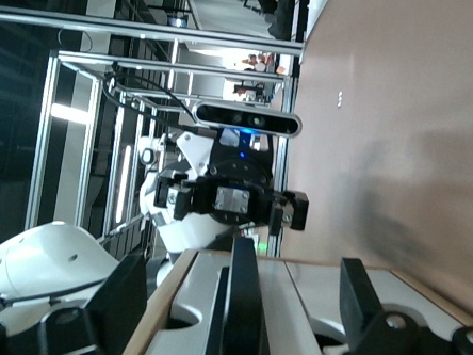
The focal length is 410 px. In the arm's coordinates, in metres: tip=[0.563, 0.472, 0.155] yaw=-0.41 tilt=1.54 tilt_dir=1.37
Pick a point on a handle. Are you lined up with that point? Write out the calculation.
Handle: pixel (245, 302)
Where the gripper would land if lowered vertically: (245, 272)
Gap right in the image: about 0.001 m
Gap up in the image: about -0.017 m
Image right, in the arm's axes = (cos(yaw), sin(yaw)) = (cos(-0.41), sin(-0.41)) = (0.917, -0.399)
Image up, in the arm's axes = (-sin(yaw), cos(yaw)) = (0.399, 0.917)
Move = gap right * image right + gap up * image up = 0.001 * (0.917, -0.399) + (-0.017) * (0.399, 0.917) = (-0.006, -0.016) m
Target = tip + move = (0.563, 0.472) + (-0.006, -0.016) = (0.557, 0.456) m
Distance to move = sqrt((-0.006)^2 + (-0.016)^2) = 0.017 m
Lined up (within 0.02 m)? 0.017 < 0.02, so yes
